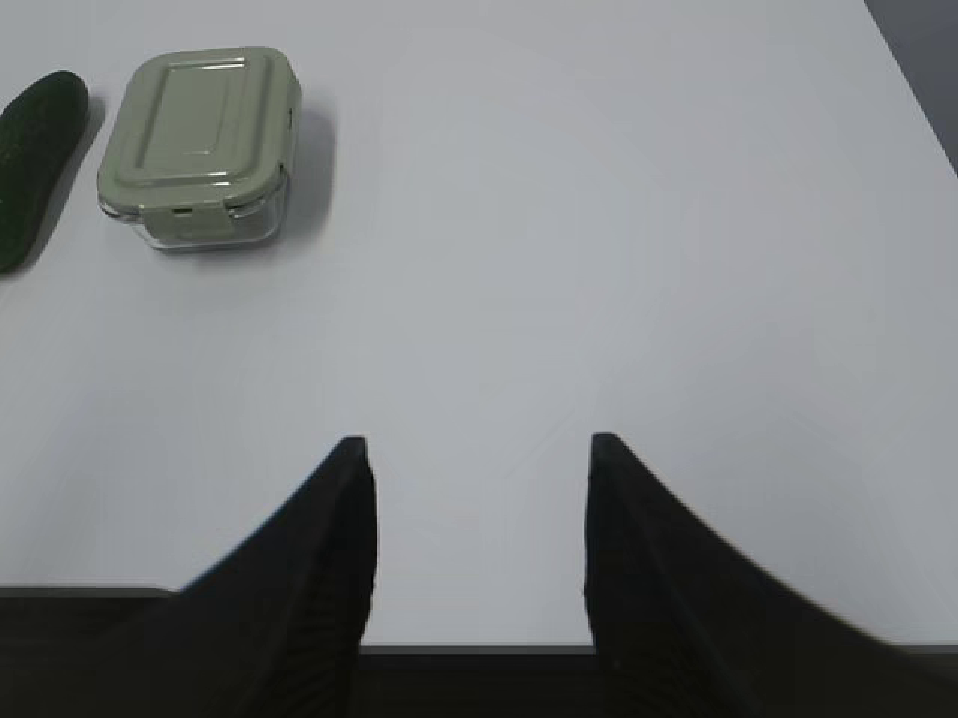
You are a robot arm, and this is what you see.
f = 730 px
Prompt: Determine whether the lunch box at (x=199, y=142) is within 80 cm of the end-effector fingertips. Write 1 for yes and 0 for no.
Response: 1

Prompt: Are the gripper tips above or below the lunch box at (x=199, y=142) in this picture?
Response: below

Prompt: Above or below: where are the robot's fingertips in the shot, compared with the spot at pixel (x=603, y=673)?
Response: above

